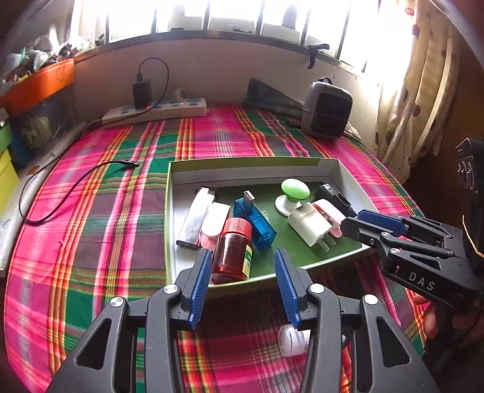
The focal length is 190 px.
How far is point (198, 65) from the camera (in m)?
0.379
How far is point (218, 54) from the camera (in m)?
0.369
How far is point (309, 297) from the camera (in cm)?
7.3
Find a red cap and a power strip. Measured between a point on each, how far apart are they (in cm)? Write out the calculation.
Red cap: at (236, 225), depth ≈ 15.8 cm
Power strip: at (190, 107), depth ≈ 36.7 cm
Difference in the image plane ≈ 26.3 cm
Depth difference = 36.7 - 15.8 = 20.9 cm
Distance = √(difference in the image plane² + depth difference²) = √(26.3² + 20.9²) = 33.6 cm
